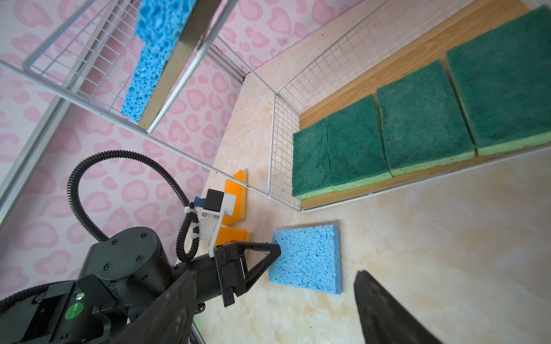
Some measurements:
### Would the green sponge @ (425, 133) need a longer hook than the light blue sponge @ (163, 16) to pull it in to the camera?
yes

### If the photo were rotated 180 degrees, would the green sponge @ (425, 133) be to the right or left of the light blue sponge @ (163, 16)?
left

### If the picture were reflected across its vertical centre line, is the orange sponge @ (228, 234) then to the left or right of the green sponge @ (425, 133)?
right

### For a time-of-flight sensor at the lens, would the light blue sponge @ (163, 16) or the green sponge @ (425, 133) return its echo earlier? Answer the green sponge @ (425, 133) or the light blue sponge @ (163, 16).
the light blue sponge

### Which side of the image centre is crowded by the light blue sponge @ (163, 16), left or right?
left

